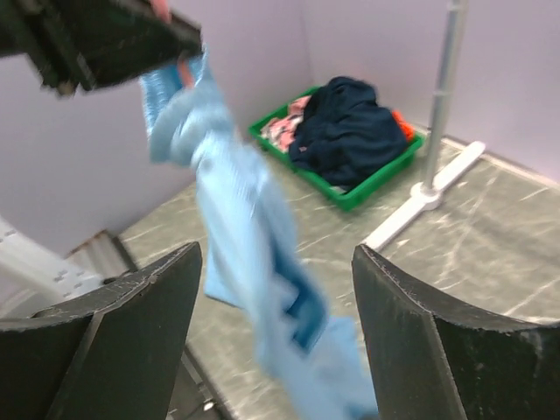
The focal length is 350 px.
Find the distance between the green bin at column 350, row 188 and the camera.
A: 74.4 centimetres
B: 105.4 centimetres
A
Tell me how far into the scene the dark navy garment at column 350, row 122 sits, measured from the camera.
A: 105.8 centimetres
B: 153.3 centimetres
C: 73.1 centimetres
C
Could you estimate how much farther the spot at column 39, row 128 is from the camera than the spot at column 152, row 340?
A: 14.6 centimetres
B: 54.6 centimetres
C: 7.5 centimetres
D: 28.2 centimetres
B
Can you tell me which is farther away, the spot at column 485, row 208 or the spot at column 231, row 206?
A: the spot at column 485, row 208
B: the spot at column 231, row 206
A
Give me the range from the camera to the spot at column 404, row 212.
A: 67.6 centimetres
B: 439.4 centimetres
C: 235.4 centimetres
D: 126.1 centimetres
A
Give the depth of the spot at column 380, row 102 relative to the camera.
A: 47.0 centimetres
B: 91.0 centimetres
B
